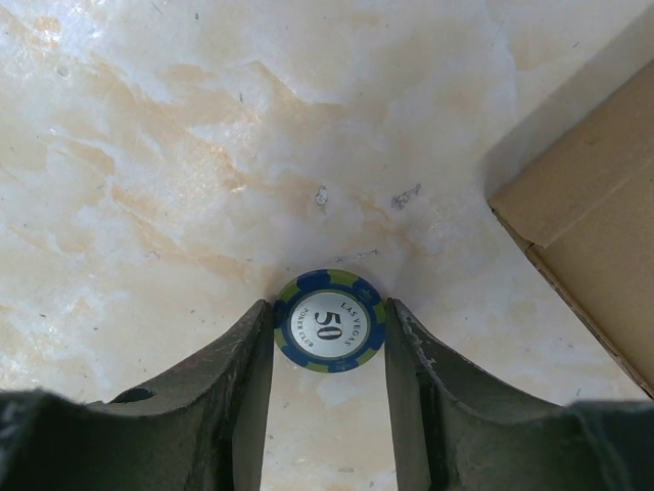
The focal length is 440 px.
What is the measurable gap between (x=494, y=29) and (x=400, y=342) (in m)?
0.086

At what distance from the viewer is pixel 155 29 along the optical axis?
0.120 m

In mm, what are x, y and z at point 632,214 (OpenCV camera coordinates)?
(95, -10, 133)

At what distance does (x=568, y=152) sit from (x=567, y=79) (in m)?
0.021

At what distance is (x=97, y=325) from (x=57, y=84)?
0.080 m

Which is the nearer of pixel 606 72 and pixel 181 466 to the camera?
pixel 181 466

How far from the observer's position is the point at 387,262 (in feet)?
0.471

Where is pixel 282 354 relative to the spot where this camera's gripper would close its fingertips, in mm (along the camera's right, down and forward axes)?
(-18, 18, 10)

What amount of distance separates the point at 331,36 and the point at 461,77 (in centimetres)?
3.7

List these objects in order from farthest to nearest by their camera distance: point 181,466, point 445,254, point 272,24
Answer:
point 445,254
point 272,24
point 181,466

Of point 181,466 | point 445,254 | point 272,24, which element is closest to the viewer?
point 181,466

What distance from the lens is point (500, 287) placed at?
14.6 cm

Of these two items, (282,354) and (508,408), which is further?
(282,354)

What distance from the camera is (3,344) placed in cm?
16.2

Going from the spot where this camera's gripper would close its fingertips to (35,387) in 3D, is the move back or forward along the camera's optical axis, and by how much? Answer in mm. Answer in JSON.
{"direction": "forward", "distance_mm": 20}

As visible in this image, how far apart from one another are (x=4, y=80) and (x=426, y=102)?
0.392 ft

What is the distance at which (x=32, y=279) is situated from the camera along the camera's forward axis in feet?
0.497

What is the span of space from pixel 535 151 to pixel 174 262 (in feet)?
0.388

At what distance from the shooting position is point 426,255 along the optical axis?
0.466 ft

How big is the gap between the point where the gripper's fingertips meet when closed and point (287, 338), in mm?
18

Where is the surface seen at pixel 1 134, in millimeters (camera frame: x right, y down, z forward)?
(-96, -33, 133)

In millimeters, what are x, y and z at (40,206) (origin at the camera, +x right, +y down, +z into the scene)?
(-90, -12, 141)

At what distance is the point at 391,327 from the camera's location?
125mm

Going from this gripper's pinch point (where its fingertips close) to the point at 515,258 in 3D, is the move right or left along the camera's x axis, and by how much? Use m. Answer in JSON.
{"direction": "right", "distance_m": 0.060}

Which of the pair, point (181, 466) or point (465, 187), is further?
point (465, 187)

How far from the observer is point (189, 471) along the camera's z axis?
0.056m

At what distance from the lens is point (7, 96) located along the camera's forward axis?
0.129 meters
